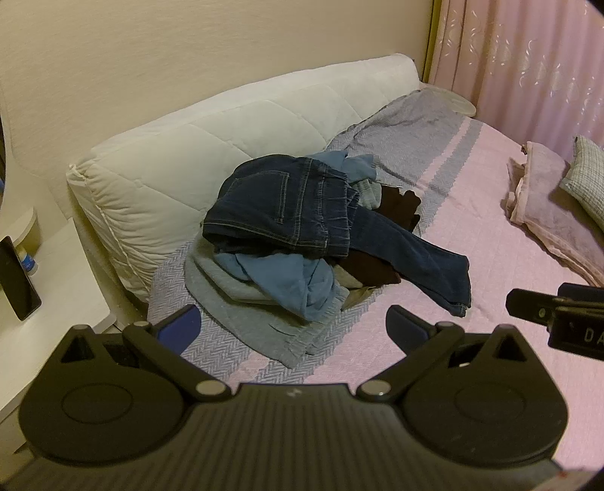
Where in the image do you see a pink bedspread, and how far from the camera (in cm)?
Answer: (x=471, y=241), 66.6 cm
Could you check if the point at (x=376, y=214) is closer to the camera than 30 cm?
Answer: no
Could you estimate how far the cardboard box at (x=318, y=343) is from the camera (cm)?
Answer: not in frame
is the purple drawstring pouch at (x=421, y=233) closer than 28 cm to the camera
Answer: not visible
